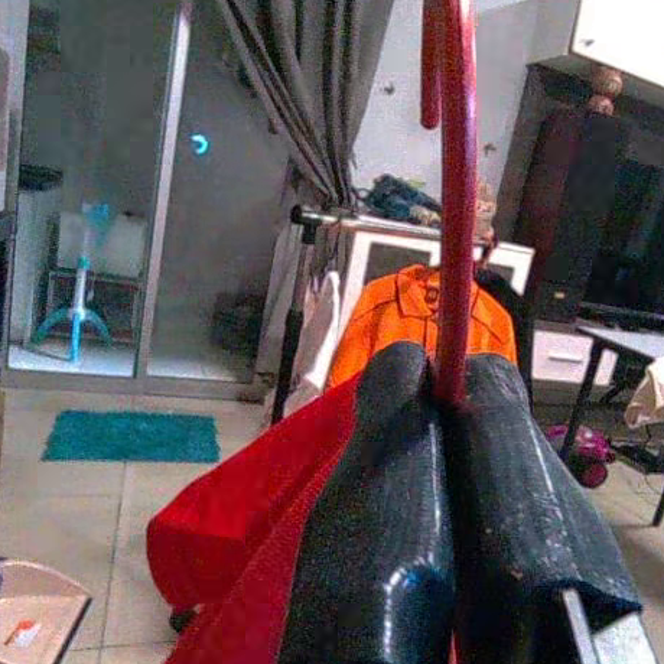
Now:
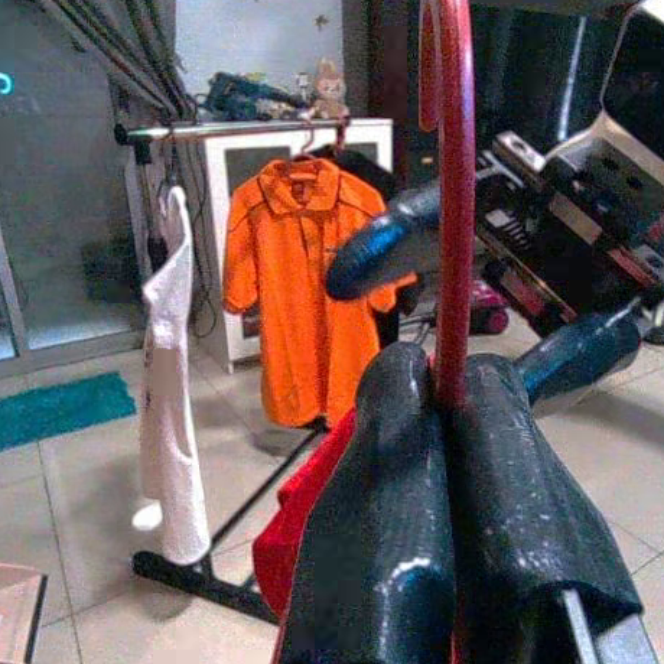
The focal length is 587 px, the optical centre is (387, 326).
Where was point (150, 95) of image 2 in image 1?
[320, 181]
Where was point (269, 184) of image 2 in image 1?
[405, 283]
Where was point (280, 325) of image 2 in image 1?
hidden
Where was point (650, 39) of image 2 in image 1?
moved
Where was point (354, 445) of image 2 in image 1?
on the gripper
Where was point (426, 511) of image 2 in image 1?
on the gripper
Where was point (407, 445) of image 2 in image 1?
on the gripper
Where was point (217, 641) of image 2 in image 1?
out of view
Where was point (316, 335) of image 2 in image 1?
hidden
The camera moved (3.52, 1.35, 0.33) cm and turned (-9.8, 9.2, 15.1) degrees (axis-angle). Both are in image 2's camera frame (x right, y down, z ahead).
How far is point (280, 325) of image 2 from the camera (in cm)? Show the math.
In image 1: hidden, so can't triangulate
Estimated depth ≈ 135.2 cm
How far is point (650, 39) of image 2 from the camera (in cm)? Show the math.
In image 1: it moved, so can't triangulate
Estimated depth ≈ 14.4 cm
